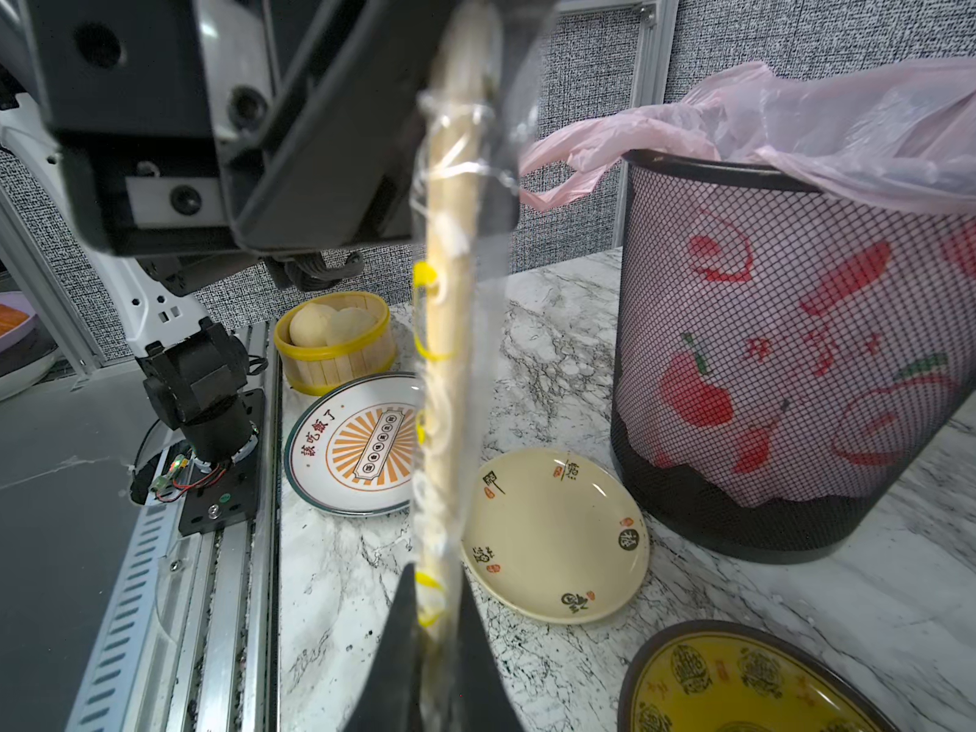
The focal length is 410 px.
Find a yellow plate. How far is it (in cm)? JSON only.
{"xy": [715, 677], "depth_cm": 25.6}
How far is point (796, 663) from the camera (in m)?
0.252
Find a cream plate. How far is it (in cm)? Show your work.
Location: (556, 537)
Opposite edges: (539, 619), (578, 455)
Size in pixels = √((578 - 539)² + (619 - 455)²) = 169 px
Physical size ≈ 14.5 cm
Distance = focal length × physical size / size in pixels = 410 × 14.5 / 169 = 35.2 cm
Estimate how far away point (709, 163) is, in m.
0.205
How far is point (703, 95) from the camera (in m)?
0.334
